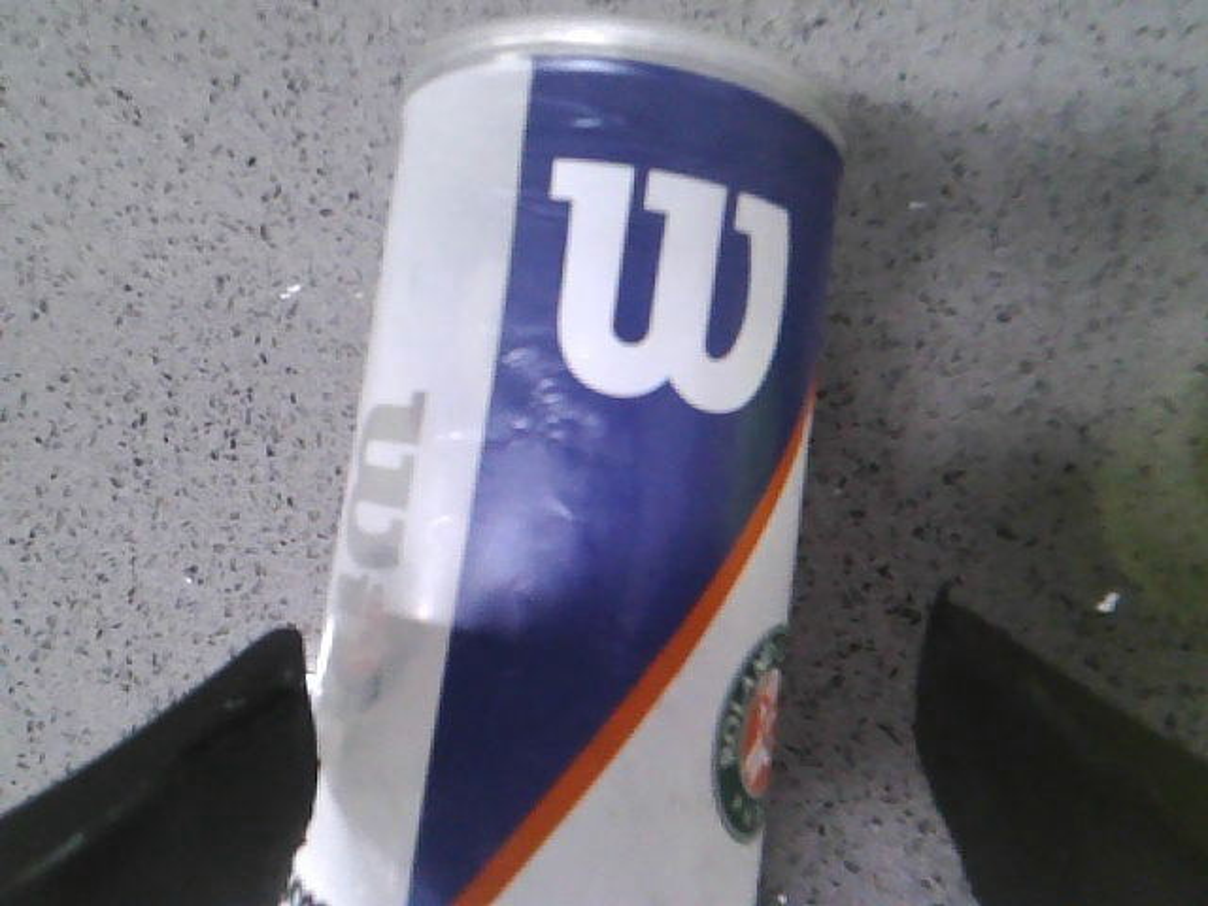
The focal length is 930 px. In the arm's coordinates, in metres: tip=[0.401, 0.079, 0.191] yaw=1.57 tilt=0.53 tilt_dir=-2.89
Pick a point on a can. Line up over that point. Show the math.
Can: pixel (552, 655)
Spot straight below the gripper: (624, 684)
Gap right in the picture ≈ -0.009 m
Gap up in the picture ≈ 0.004 m
Picture right, in the arm's axes = (cos(yaw), sin(yaw)) = (cos(1.57), sin(1.57)) = (0.001, 1.000)
Picture up, in the arm's axes = (-sin(yaw), cos(yaw)) = (-1.000, 0.001)
Move = gap right × picture right + gap up × picture up = -0.009 × (0.001, 1.000) + 0.004 × (-1.000, 0.001) = (-0.004, -0.009) m
Goal = tip + move = (0.401, 0.079) + (-0.004, -0.009) = (0.397, 0.070) m
Length of the move = √((-0.004)² + (-0.009)²) = 0.010 m
Already lined up (within 0.02 m)? 0.010 < 0.02, so yes
